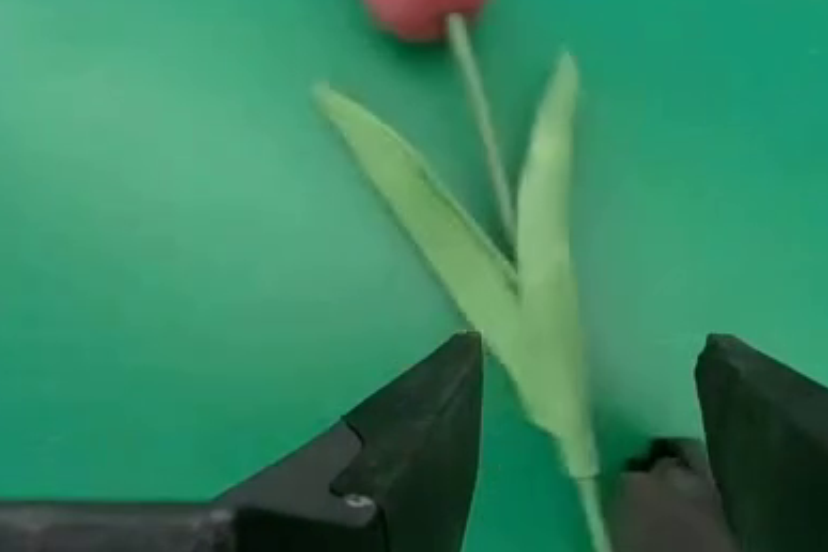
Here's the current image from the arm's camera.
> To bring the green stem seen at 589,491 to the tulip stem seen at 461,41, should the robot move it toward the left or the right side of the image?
Left.
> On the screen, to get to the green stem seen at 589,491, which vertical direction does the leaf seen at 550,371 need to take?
Down.
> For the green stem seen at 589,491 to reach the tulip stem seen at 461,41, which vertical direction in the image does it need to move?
Up.
